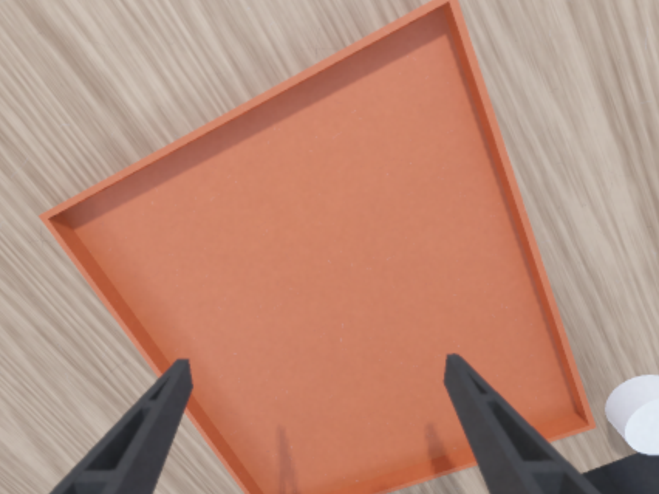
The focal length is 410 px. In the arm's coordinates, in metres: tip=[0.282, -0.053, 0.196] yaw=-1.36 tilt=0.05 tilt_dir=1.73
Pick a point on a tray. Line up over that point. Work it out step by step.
Tray: pixel (336, 271)
Spot straight below the gripper: (325, 259)
Error right in the image ≈ 0.006 m
Error up in the image ≈ -0.009 m
Image right, in the arm's axes = (cos(yaw), sin(yaw)) = (cos(-1.36), sin(-1.36)) = (0.209, -0.978)
Image up, in the arm's axes = (-sin(yaw), cos(yaw)) = (0.978, 0.209)
Move = error right × image right + error up × image up = 0.006 × (0.209, -0.978) + (-0.009) × (0.978, 0.209) = (-0.008, -0.008) m
Target = tip + move = (0.282, -0.053) + (-0.008, -0.008) = (0.274, -0.061) m
Distance to move = √((-0.008)² + (-0.008)²) = 0.011 m
Lined up before the move (within 0.02 m)? 0.011 < 0.02, so yes
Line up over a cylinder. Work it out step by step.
Cylinder: pixel (653, 414)
Spot straight below the gripper: (325, 259)
Error right in the image ≈ 0.200 m
Error up in the image ≈ -0.094 m
Image right, in the arm's axes = (cos(yaw), sin(yaw)) = (cos(-1.36), sin(-1.36)) = (0.209, -0.978)
Image up, in the arm's axes = (-sin(yaw), cos(yaw)) = (0.978, 0.209)
Move = error right × image right + error up × image up = 0.200 × (0.209, -0.978) + (-0.094) × (0.978, 0.209) = (-0.050, -0.215) m
Target = tip + move = (0.282, -0.053) + (-0.050, -0.215) = (0.232, -0.268) m
Distance to move = √((-0.050)² + (-0.215)²) = 0.221 m
Lined up before the move (within 0.02 m)? 0.221 ≥ 0.02, so no
